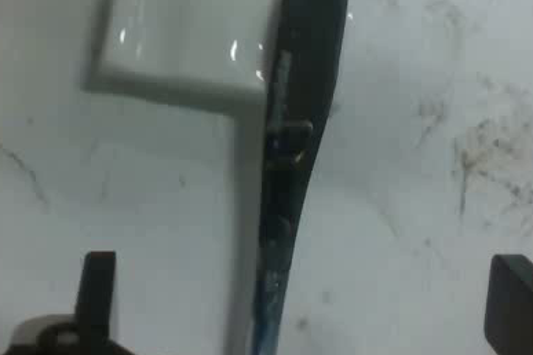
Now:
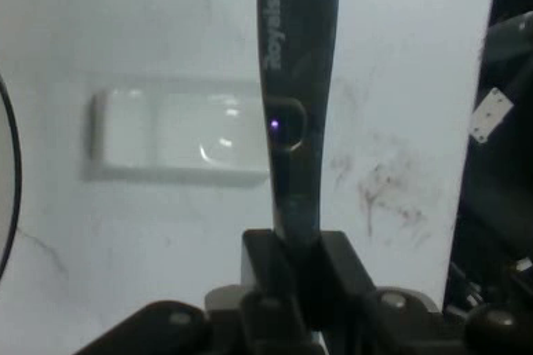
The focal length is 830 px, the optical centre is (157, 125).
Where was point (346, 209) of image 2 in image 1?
[432, 173]
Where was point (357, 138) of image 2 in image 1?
[457, 80]
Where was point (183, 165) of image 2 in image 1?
[205, 78]
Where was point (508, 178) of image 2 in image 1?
out of view
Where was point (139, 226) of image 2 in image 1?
[147, 157]
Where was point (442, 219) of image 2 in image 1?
out of view
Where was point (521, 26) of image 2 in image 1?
out of view
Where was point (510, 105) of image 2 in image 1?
out of view
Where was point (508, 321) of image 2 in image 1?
on the gripper
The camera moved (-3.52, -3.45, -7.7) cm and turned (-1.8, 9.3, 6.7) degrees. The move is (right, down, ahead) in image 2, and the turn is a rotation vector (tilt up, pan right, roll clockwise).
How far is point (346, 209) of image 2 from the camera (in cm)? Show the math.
In image 1: (432, 173)
Lens distortion: small
Corrected for the turn = (432, 173) rotated by (1.8, -9.3, -6.7) degrees = (291, 122)
Shift in y = 122 − 209 = -87 px
Pixels from centre = 122 − 125 = -3 px
Depth = (focal length × move down − pixels from centre × move ahead) / shift = (830 × (-3.45) − (-3) × (-7.7)) / (-87) = (-2863.5 − 23.1) / (-87) = -2886.6 / (-87) = 33.2 cm
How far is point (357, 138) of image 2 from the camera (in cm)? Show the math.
In image 1: (457, 80)
Lens distortion: small
Corrected for the turn = (457, 80) rotated by (1.8, -9.3, -6.7) degrees = (304, 31)
Shift in y = 31 − 138 = -107 px
Pixels from centre = 31 − 125 = -94 px
Depth = (focal length × move down − pixels from centre × move ahead) / shift = (830 × (-3.45) − (-94) × (-7.7)) / (-107) = (-2863.5 − 723.8) / (-107) = -3587.3 / (-107) = 33.5 cm
